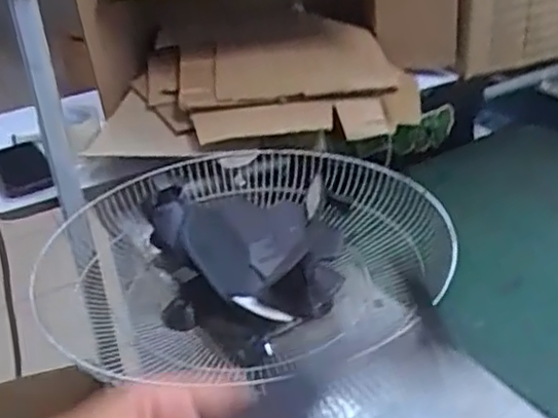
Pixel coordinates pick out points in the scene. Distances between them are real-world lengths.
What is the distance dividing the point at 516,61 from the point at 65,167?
0.815 metres

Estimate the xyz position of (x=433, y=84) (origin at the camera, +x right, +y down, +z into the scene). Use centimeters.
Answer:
(27.2, -21.9, 123.0)

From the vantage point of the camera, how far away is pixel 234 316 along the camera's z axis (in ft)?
2.288

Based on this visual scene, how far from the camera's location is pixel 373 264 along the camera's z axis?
759 millimetres

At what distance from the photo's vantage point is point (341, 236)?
818 millimetres

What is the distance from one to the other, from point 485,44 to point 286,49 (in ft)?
1.156

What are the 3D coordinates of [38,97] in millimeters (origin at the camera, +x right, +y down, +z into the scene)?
(-353, -165, 1011)

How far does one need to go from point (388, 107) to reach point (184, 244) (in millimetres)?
447

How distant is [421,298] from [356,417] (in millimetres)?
143

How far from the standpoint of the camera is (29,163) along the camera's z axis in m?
1.137

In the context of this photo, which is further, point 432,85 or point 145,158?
point 432,85

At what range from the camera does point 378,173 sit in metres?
0.837

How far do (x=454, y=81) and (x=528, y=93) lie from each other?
147 mm

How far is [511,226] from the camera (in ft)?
3.032

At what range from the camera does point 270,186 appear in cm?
92.9

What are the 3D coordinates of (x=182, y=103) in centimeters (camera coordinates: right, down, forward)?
(-15.2, -16.7, 109.1)

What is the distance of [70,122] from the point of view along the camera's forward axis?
3.498 ft

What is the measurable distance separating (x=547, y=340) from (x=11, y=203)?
2.369ft

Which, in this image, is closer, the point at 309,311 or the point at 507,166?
the point at 309,311

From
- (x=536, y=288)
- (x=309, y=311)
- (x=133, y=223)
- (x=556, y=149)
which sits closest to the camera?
(x=309, y=311)

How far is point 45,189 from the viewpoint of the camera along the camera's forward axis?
973mm

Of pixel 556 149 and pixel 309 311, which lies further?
pixel 556 149

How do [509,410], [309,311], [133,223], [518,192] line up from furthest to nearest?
[518,192] > [133,223] > [309,311] > [509,410]
